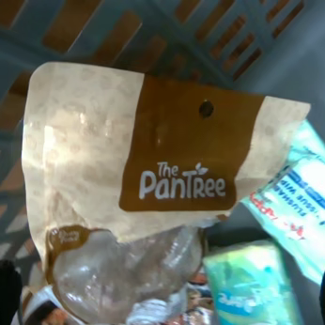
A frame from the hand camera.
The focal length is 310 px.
- how much do we translate the arm in the plane normal to the approach direction to target the matt kraft-paper pouch at pixel <83, 150>
1) right by 1.3 inches, up by 0.8 inches
2) left by 1.3 inches, up by 0.8 inches
3) right by 1.3 inches, down by 0.8 inches
4) left by 1.3 inches, down by 0.8 inches
- 2
- The matt kraft-paper pouch at pixel <83, 150>: how far in front of the fingers, along the direction the hand points?
1) 2.1 inches
2) 3.2 inches
- 1
